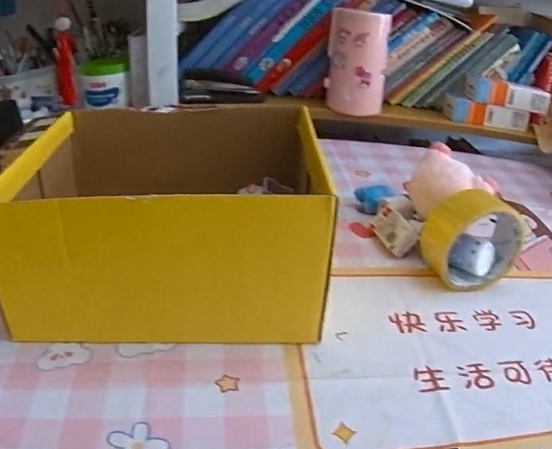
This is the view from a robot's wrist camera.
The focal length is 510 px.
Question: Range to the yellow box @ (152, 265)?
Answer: ~31.9 centimetres

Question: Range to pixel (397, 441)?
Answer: ~28.5 centimetres

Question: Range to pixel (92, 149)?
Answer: ~49.2 centimetres

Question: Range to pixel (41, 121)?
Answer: ~68.9 centimetres

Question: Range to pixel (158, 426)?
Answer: ~28.7 centimetres

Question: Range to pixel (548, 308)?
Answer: ~42.0 centimetres

